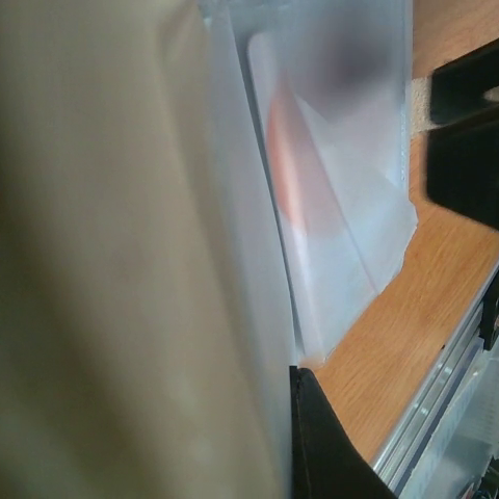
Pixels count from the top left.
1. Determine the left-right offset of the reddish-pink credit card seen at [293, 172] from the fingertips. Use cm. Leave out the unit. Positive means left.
-0.4
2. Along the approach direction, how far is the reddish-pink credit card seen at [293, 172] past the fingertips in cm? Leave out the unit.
2.4
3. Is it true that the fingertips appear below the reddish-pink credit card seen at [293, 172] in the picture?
yes
